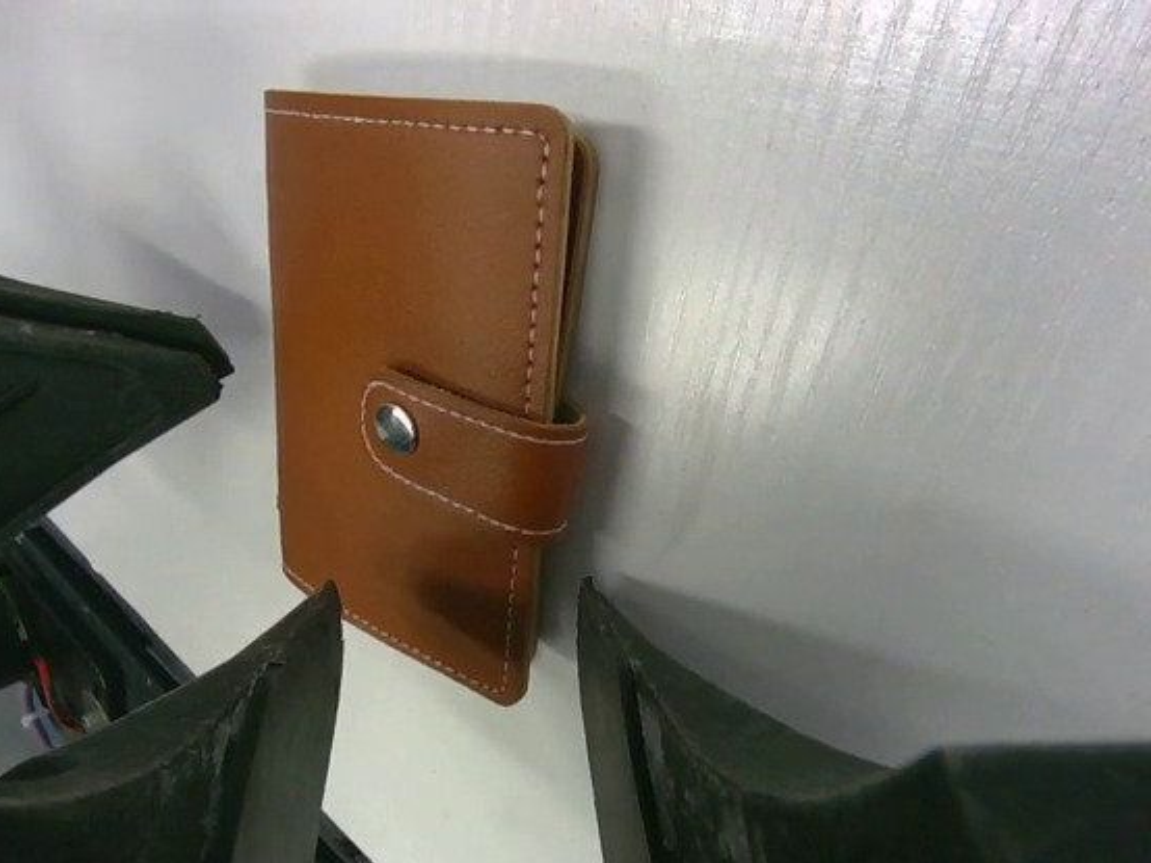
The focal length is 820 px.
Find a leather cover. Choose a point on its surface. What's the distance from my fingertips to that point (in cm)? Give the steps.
Where the fingertips would meet: at (458, 611), depth ~ 14.9 cm
Leather cover: at (429, 219), depth ~ 12.8 cm
Forward = object depth - fingertip depth = 12.8 - 14.9 = -2.1 cm
Right of the fingertips ~ -0.4 cm
Down from the fingertips ~ -6.4 cm
Distance = sqrt(forward**2 + right**2 + down**2) = sqrt((-2.1)**2 + (-0.4)**2 + (-6.4)**2) = 6.7 cm
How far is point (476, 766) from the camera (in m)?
0.195
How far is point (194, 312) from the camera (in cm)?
22.3
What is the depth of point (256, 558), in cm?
24.1
